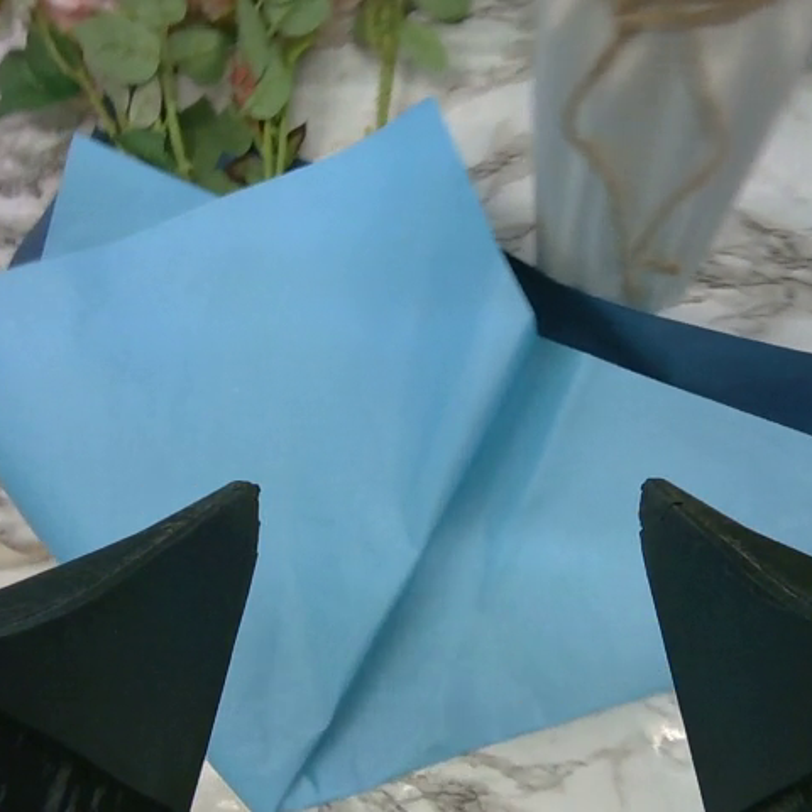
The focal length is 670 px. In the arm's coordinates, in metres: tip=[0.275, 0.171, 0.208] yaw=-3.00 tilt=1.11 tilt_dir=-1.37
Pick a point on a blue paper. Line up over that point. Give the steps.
Blue paper: at (317, 337)
Going straight down, the gripper lands at: (506, 539)
Offset right in the image ≈ -0.081 m
Offset up in the image ≈ 0.089 m
Image right, in the arm's axes = (cos(yaw), sin(yaw)) = (cos(-3.00), sin(-3.00)) = (-0.990, -0.141)
Image up, in the arm's axes = (-sin(yaw), cos(yaw)) = (0.141, -0.990)
Move = offset right × image right + offset up × image up = -0.081 × (-0.990, -0.141) + 0.089 × (0.141, -0.990) = (0.093, -0.077) m
New position = tip + move = (0.275, 0.171) + (0.093, -0.077) = (0.368, 0.094) m
Distance to move = √(0.093² + (-0.077)²) = 0.121 m
Lined up to begin with (within 0.02 m)? 0.121 ≥ 0.02, so no
